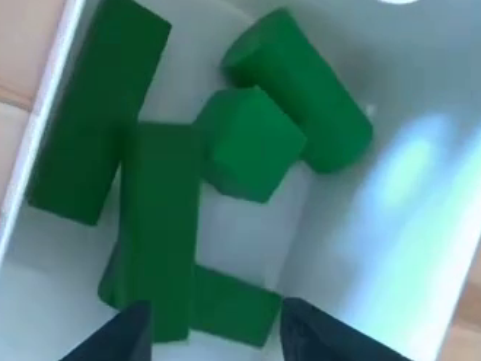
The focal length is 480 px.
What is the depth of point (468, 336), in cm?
30.3
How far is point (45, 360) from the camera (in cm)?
18.4
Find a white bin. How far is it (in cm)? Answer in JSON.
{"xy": [360, 240], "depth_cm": 18.9}
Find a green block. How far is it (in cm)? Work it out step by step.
Pixel: (127, 34)
Endpoints: (58, 214), (139, 4)
Size in the image = sqrt((139 - 58)**2 + (214 - 4)**2) = 225 px
Real size ~ 7.4 cm
Distance = focal length * real size / size in the image = 480 * 7.4 / 225 = 15.8 cm
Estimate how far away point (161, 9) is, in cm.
17.6
